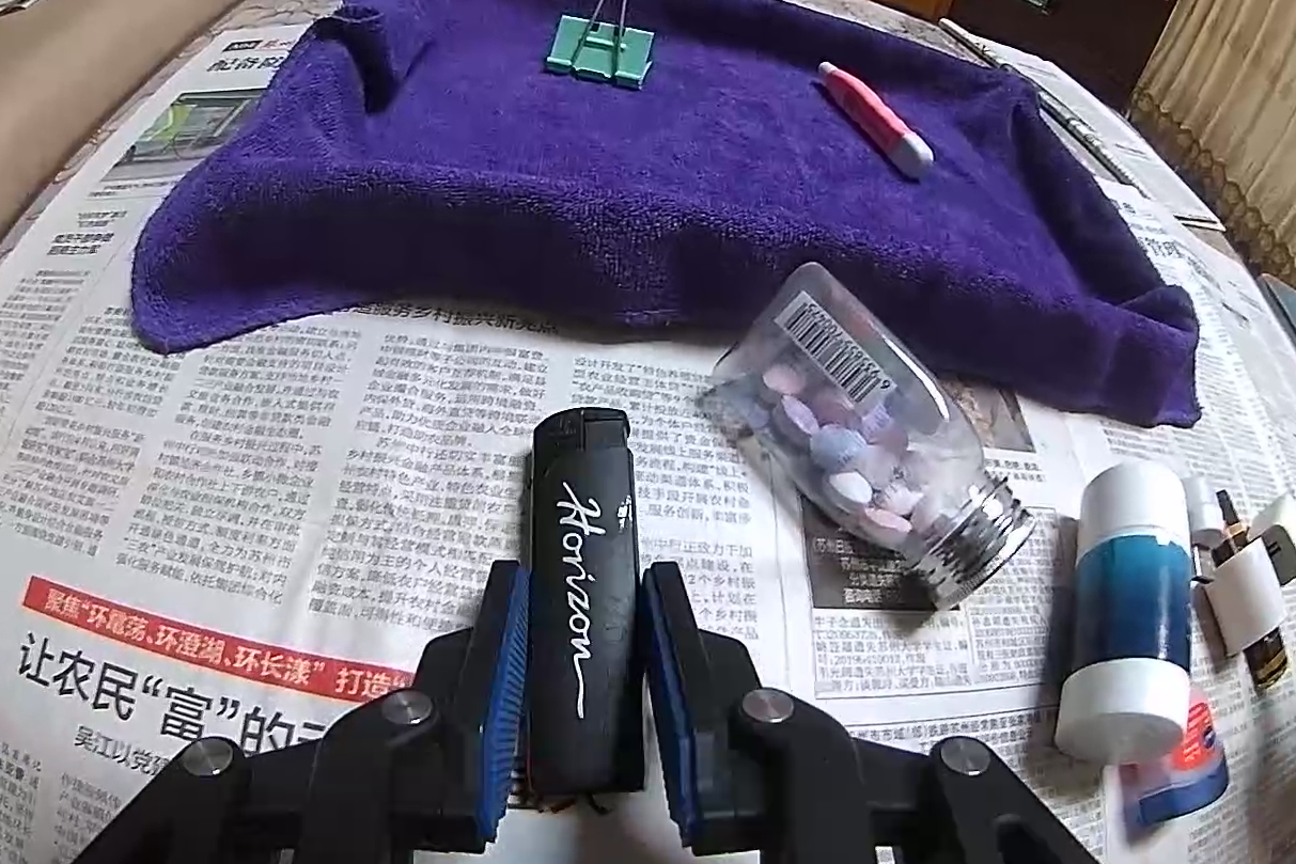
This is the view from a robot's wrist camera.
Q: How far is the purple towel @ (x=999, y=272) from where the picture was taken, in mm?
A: about 154 millimetres
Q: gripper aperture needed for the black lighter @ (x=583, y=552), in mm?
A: about 19 millimetres
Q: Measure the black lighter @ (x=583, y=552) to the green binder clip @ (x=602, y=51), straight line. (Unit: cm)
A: about 21.9 centimetres
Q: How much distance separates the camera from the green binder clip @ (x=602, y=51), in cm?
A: about 24.5 centimetres
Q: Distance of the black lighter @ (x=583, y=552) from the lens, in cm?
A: about 11.6 centimetres
